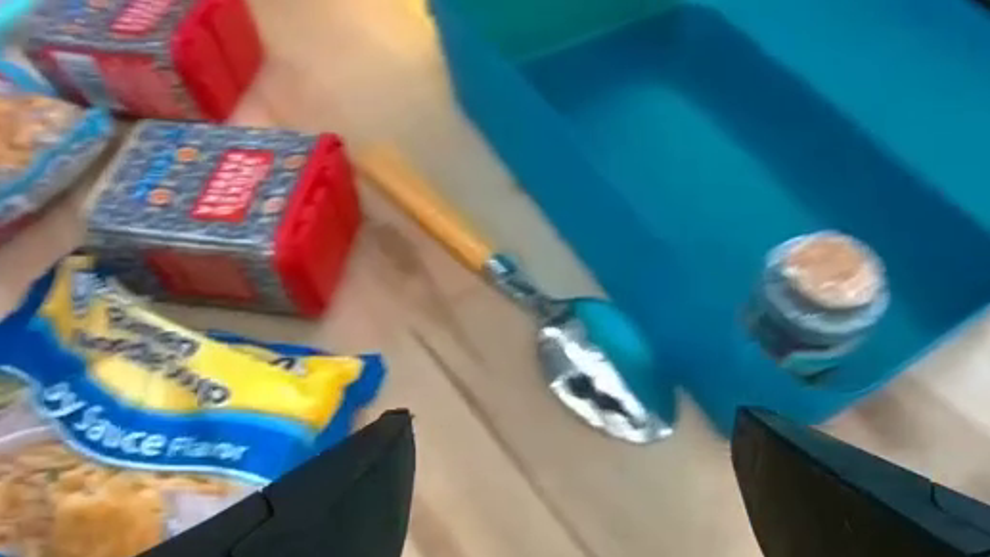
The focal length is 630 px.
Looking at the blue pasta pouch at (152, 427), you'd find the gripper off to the right in this shot.
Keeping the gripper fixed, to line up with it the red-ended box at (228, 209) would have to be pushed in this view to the right.
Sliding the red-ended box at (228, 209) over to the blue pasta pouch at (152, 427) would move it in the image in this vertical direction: down.
